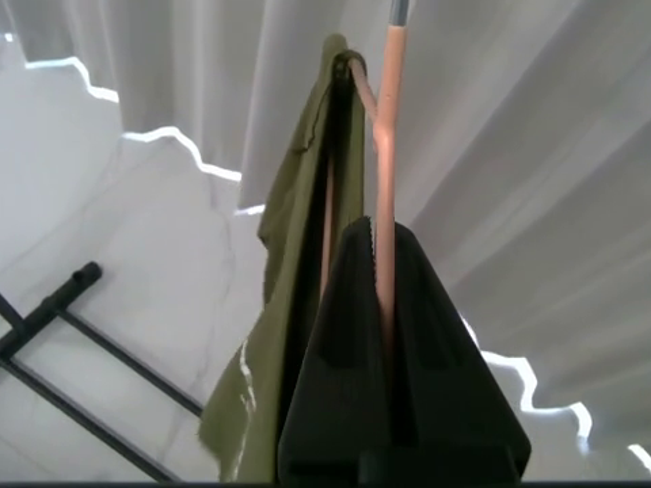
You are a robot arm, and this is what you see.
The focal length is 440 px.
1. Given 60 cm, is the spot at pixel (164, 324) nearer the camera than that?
No
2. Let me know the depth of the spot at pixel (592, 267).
About 83.5 cm
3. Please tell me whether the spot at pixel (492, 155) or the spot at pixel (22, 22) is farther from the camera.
The spot at pixel (22, 22)
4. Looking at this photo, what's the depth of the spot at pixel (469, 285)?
About 106.2 cm
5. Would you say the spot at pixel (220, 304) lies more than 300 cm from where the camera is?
No
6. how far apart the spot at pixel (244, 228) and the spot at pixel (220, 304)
About 23.5 cm
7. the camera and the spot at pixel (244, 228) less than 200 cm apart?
Yes
